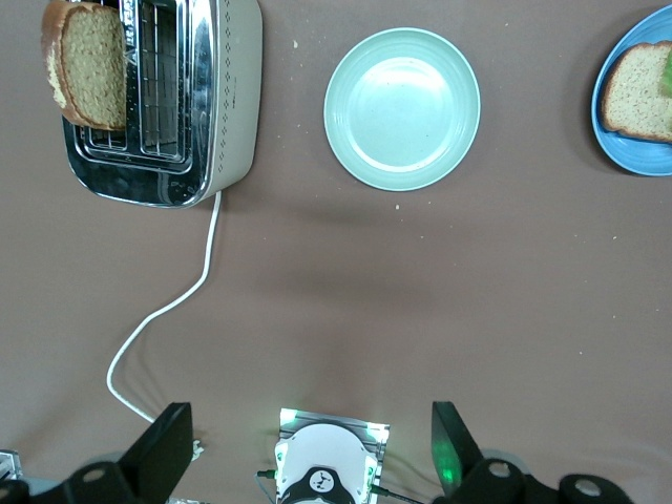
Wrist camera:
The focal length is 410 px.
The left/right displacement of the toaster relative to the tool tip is 14.1 cm left.
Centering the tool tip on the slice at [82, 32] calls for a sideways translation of 20.9 cm left.
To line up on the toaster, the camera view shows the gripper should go up.
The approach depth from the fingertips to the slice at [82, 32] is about 20.1 cm.
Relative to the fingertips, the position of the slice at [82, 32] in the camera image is higher.
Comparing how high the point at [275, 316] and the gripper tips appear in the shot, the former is higher.
